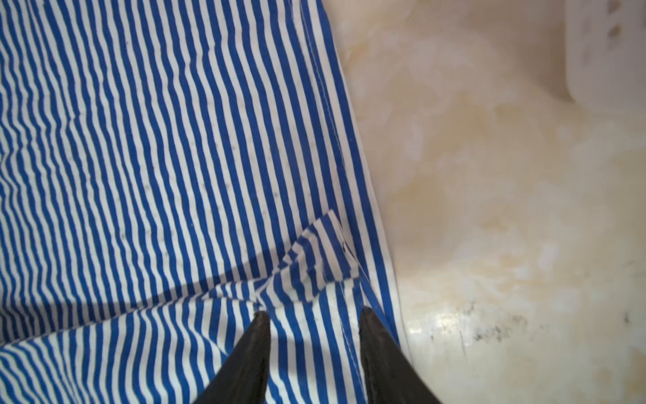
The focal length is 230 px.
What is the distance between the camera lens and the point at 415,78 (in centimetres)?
11.8

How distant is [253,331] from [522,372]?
0.140 metres

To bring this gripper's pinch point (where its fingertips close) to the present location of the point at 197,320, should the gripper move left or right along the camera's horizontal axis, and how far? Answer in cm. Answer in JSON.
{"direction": "left", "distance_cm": 7.0}

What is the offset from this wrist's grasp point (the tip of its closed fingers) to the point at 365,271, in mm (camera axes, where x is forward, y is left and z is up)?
(32, -29, 9)

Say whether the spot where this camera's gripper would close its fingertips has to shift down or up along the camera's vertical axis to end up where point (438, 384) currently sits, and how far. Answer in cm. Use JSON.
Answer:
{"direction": "down", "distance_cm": 4.8}

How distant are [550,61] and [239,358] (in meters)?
0.176

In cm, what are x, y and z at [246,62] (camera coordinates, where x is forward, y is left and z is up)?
(13.2, 4.0, 7.1)

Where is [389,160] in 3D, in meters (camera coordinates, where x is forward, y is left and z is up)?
(0.122, -0.040, 0.016)

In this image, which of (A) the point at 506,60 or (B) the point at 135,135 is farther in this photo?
(B) the point at 135,135

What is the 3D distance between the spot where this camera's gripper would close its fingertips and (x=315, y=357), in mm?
50

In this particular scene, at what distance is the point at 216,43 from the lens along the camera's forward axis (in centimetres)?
13.6

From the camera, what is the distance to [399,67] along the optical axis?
0.391 feet

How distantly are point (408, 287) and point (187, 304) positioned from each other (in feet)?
0.436

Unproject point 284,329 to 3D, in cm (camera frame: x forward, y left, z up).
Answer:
(13.0, 1.7, -7.3)

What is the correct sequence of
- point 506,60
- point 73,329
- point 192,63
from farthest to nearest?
point 73,329 > point 192,63 > point 506,60

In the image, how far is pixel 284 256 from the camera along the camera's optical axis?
134 mm

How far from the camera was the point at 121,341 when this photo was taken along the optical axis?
0.500 feet

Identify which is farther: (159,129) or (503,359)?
(159,129)

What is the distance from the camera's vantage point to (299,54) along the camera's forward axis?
0.127 meters

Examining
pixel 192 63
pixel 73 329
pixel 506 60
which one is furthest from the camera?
pixel 73 329

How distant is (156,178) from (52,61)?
0.360ft

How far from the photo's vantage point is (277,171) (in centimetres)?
13.3

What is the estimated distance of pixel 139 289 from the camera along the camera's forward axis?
0.152 metres

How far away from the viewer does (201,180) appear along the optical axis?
141 mm

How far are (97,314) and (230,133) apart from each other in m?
0.156

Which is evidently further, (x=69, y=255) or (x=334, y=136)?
(x=69, y=255)

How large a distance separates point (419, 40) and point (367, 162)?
0.064 m
